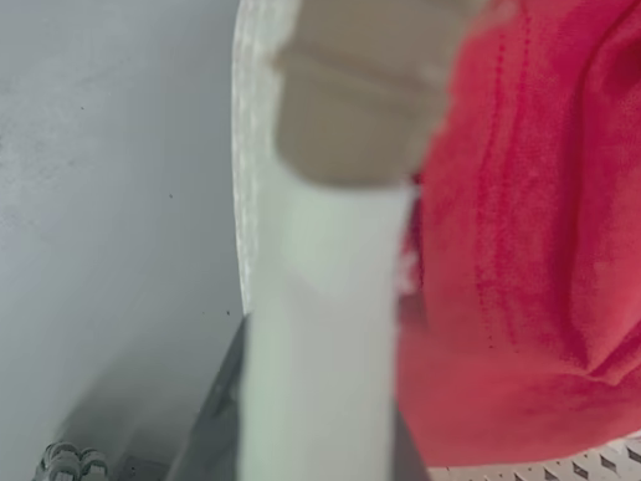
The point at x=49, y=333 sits 42.9 cm from the camera.
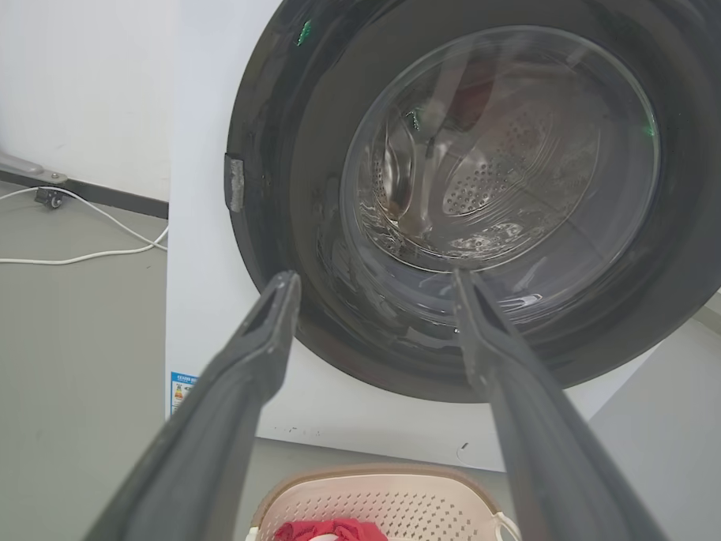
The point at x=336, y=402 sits 56.2 cm from the camera.
